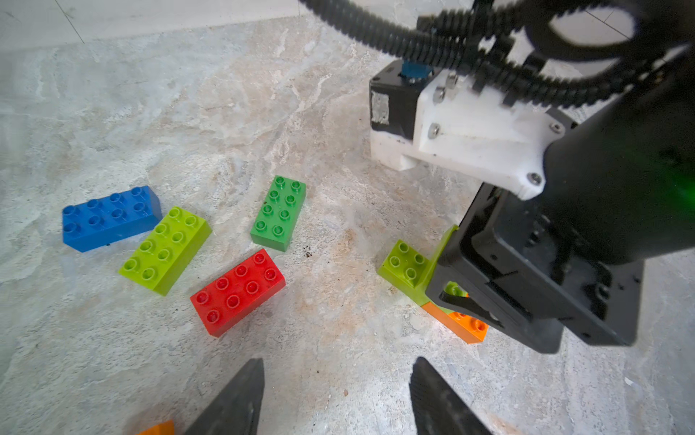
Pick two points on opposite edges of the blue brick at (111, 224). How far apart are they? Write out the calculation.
True size ≈ 3.5 cm
Edge pixels: (104, 197), (116, 240)
Size in the image = √((116 - 104)² + (240 - 197)²) = 45 px
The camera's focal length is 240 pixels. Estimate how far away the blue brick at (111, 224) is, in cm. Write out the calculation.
Depth = focal length · true size / size in the image = 240 · 3.5 / 45 = 18.7 cm
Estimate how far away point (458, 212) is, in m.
0.258
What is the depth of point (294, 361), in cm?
18.1
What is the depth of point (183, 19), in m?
0.373
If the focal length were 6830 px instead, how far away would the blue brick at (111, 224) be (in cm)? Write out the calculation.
Depth = focal length · true size / size in the image = 6830 · 3.5 / 45 = 531.2 cm
